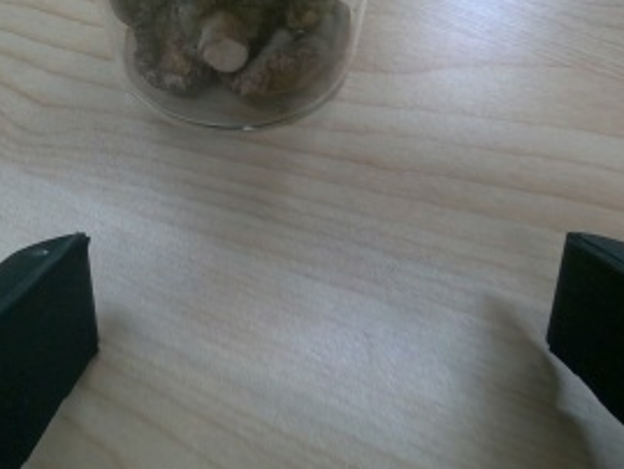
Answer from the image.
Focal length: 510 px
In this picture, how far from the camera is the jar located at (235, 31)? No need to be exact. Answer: 10 centimetres
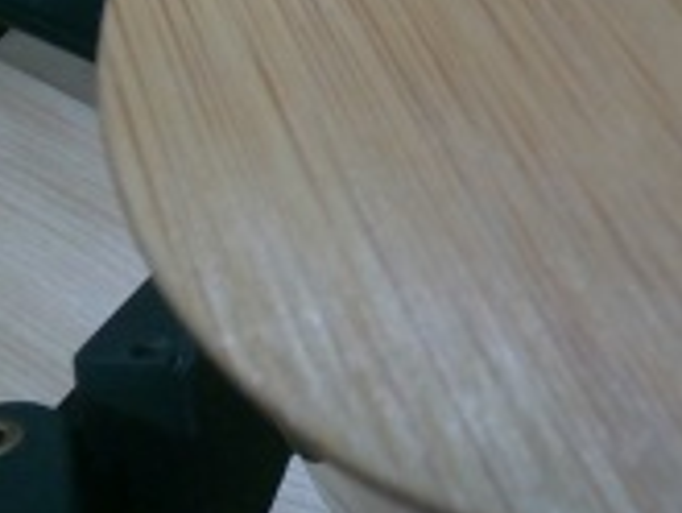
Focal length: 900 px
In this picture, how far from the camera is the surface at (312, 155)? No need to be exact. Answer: 7 centimetres
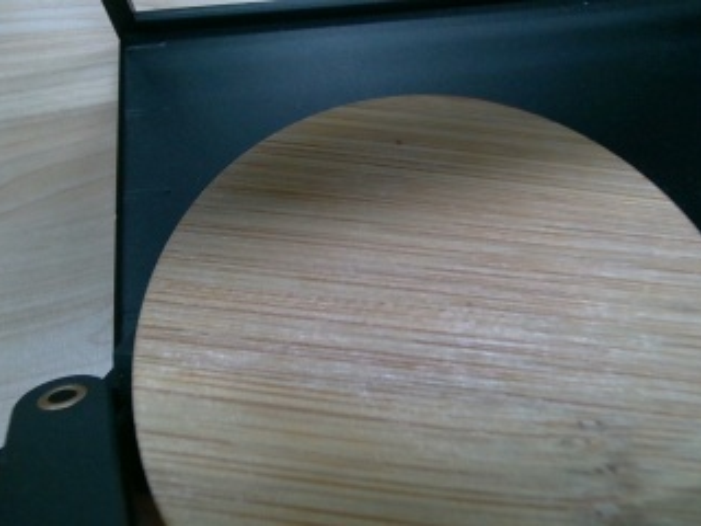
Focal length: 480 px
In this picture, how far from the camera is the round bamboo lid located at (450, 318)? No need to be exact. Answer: 7 centimetres
